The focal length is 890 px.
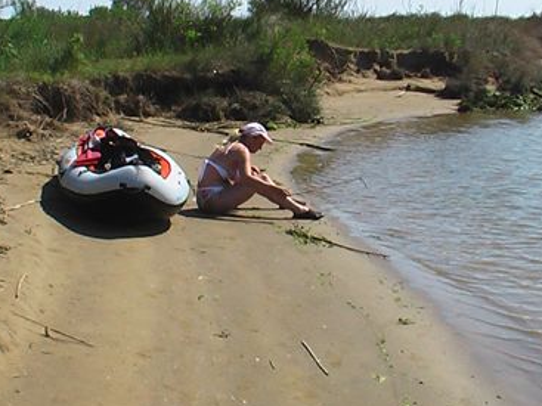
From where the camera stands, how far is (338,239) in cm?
926

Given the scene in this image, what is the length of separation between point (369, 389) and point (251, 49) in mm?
13442

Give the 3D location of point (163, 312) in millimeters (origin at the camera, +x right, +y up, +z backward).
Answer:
(-787, -797, -6441)

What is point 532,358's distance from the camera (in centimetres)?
628

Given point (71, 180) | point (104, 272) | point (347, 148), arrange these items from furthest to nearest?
point (347, 148)
point (71, 180)
point (104, 272)

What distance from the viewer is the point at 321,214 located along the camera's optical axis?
1010 centimetres

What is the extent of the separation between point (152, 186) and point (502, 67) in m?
20.1

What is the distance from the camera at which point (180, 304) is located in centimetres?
666

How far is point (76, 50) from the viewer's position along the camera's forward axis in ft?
51.4

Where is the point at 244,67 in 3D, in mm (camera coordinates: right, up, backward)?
(-534, 2725, -17910)

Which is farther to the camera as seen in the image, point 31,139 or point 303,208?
point 31,139

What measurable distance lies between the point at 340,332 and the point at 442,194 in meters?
6.09

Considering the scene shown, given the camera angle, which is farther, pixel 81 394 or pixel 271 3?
pixel 271 3

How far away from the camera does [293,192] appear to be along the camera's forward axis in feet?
39.1

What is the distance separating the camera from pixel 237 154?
9878 millimetres

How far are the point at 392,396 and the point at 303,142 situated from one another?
1053 cm

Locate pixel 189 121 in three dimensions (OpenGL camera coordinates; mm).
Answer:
(-1480, 1477, -16204)

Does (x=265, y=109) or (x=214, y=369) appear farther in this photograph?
(x=265, y=109)

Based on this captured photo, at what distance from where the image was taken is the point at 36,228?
795cm

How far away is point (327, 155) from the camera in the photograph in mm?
14831

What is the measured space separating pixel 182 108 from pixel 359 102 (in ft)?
20.4

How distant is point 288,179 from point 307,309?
6.01 meters

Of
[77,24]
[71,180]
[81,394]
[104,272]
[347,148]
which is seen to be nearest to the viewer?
[81,394]
